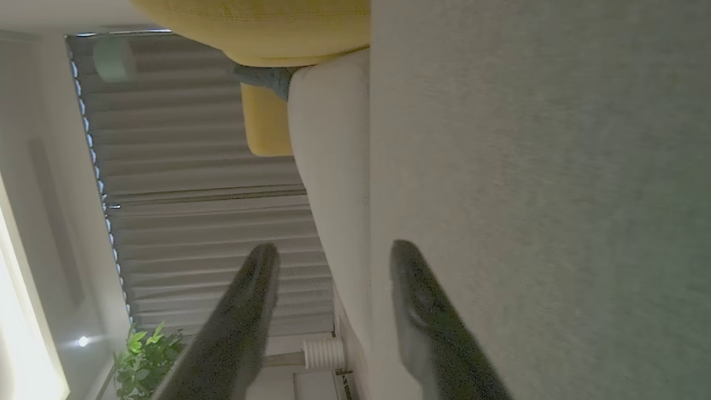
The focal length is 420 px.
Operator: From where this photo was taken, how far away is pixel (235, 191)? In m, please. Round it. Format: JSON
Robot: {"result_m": 3.9}
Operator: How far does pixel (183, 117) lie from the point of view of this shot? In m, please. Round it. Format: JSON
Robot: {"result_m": 3.7}
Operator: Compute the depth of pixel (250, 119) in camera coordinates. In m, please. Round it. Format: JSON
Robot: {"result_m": 2.8}
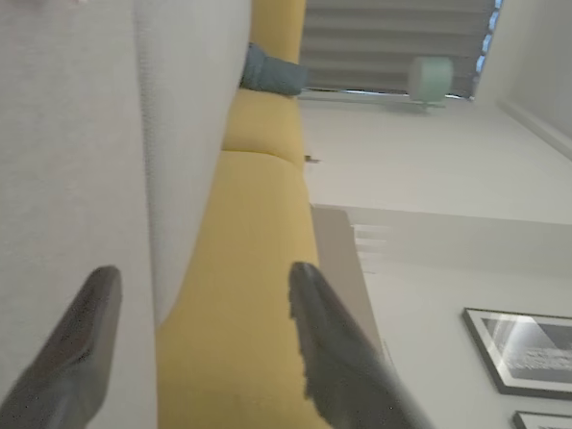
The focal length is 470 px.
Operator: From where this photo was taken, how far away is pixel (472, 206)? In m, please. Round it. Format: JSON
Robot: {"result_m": 2.3}
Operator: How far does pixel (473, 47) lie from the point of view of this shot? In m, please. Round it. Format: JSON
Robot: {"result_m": 3.8}
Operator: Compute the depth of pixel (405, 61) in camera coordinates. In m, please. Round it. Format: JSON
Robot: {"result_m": 3.8}
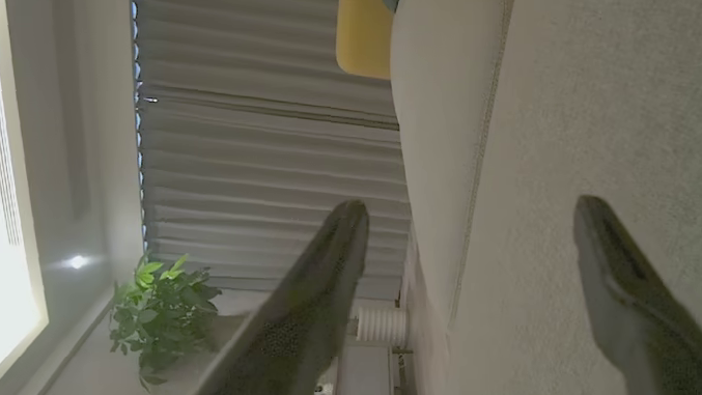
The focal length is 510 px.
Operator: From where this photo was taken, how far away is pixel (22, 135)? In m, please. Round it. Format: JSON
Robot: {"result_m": 3.4}
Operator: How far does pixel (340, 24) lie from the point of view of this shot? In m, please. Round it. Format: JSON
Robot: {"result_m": 2.9}
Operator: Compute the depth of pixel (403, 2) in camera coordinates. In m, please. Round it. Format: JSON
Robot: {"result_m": 2.1}
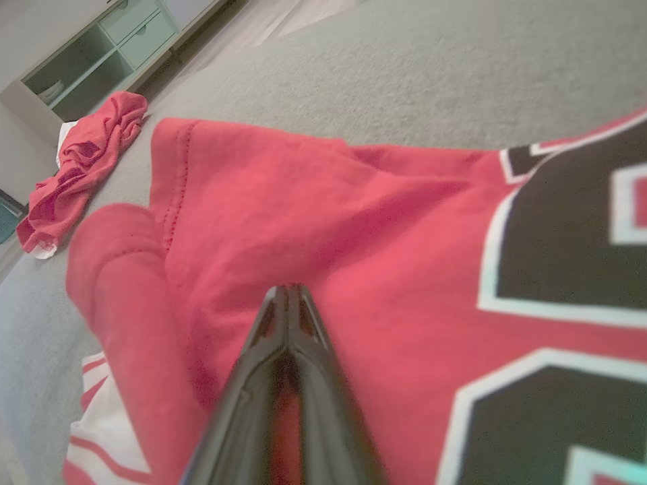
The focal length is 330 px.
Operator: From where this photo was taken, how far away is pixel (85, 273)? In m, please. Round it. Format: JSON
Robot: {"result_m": 0.1}
